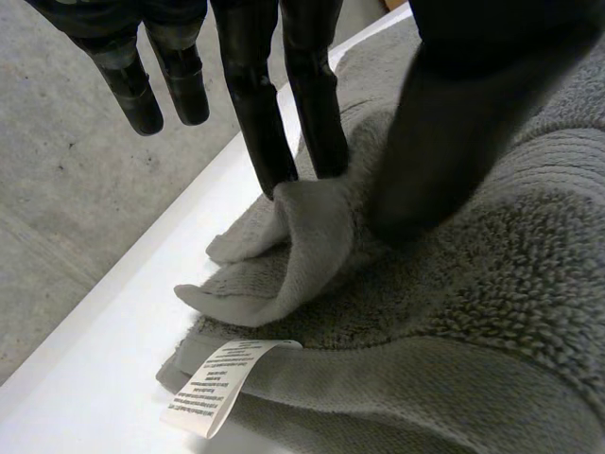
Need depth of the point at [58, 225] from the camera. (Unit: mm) around 533mm
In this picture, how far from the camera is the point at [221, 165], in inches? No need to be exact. around 24in
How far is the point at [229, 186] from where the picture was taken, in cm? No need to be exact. around 47cm
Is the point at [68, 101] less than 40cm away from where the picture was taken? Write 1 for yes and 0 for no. 0
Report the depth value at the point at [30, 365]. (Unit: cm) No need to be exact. around 45cm
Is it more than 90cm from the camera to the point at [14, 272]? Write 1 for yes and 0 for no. 0
